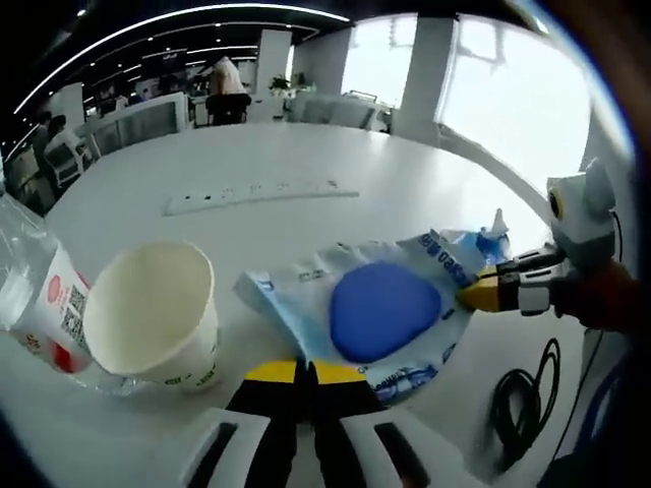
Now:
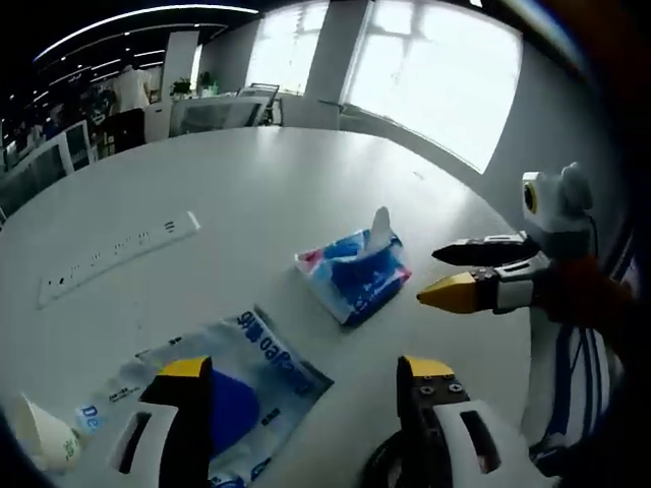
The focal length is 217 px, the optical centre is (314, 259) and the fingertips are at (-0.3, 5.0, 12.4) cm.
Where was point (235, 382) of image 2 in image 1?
[421, 283]
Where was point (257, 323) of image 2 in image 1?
[435, 243]
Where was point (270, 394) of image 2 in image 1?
[446, 296]
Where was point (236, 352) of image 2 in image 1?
[417, 262]
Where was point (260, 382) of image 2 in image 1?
[439, 286]
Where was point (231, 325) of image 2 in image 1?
[413, 243]
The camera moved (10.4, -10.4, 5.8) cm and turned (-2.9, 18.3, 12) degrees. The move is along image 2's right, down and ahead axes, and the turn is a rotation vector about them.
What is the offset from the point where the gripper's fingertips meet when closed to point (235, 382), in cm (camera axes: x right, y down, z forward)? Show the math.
In image 1: (421, 283)
Lens distortion: too large to triangulate
Depth by eye ≈ 14.8 cm
Right of the camera ≈ -6.5 cm
Down from the camera ≈ 10.1 cm
From the fingertips = (right, down, depth) - fingertips = (-6.5, 10.1, 14.8) - (-0.3, 5.0, 12.4) = (-6.2, 5.1, 2.4) cm
Between the fingers? no
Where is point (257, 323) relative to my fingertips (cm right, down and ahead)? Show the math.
In image 1: (435, 243)
Lens distortion: too large to triangulate
Depth by eye ≈ 18.2 cm
Right of the camera ≈ -5.0 cm
Down from the camera ≈ 5.7 cm
From the fingertips = (right, down, depth) - fingertips = (-5.0, 5.7, 18.2) - (-0.3, 5.0, 12.4) = (-4.7, 0.7, 5.8) cm
Between the fingers? no
